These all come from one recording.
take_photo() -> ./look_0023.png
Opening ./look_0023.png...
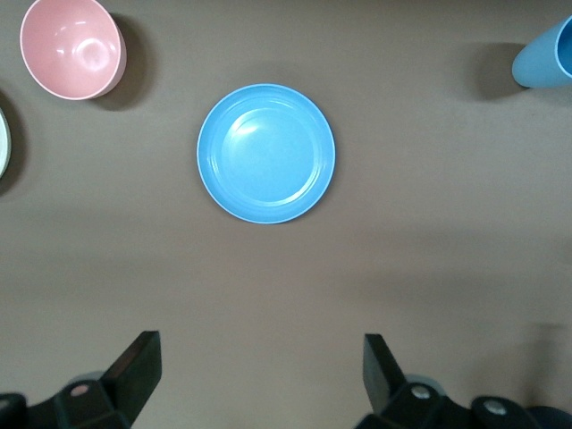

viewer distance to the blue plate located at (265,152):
20.3 in.
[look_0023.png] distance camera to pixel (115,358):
23.4 in.
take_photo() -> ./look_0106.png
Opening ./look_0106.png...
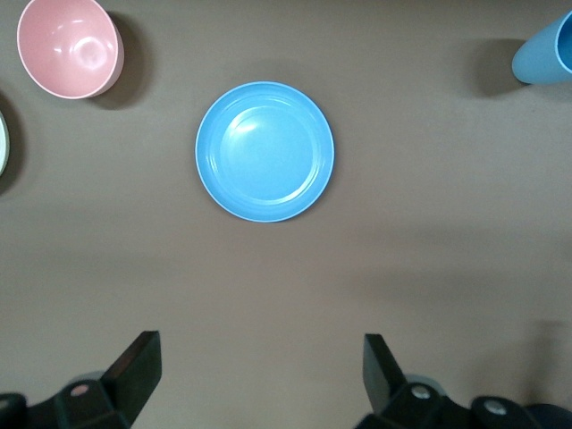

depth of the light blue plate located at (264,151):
20.2 in.
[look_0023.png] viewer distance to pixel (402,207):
20.7 in.
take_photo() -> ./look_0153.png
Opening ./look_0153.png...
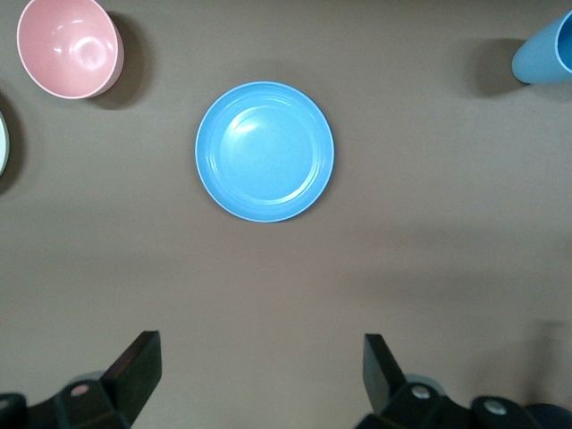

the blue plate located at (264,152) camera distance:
20.2 in.
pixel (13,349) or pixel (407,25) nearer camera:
Pixel (407,25).
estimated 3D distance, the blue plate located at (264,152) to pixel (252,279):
8.0 in.
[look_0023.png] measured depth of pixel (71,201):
21.5 in.
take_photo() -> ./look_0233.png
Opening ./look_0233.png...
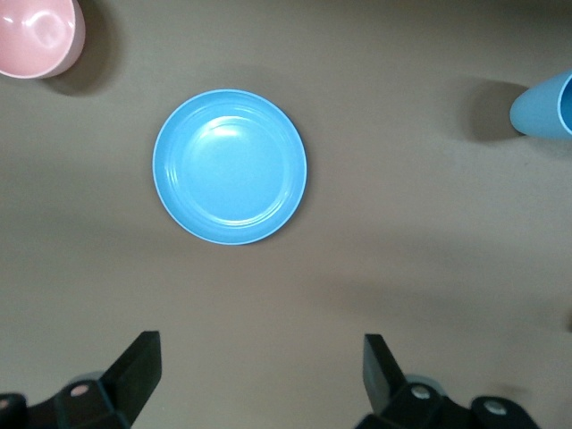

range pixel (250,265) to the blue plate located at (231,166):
5.6 in.
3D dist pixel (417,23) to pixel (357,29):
3.0 in.
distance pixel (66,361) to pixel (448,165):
25.0 in.
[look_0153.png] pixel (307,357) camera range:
22.8 in.
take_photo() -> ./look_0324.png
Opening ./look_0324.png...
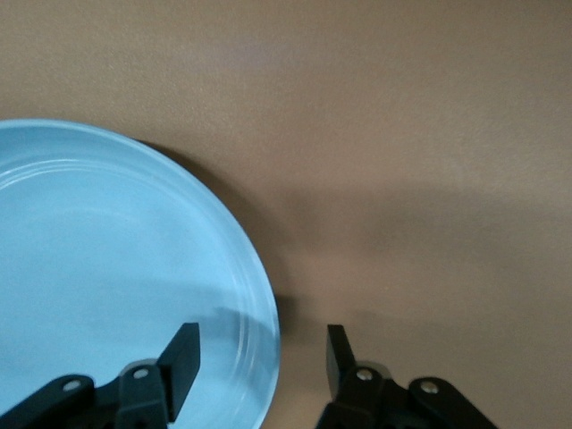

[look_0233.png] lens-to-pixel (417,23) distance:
16.8 in.
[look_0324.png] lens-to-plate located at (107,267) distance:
6.8 in.
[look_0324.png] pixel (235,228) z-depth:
5.9 in.
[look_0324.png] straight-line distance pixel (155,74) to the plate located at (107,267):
3.8 in.
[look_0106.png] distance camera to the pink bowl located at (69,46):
19.3 in.
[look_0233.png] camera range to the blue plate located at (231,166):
18.2 in.
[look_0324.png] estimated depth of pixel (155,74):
6.4 in.
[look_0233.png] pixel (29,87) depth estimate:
18.0 in.
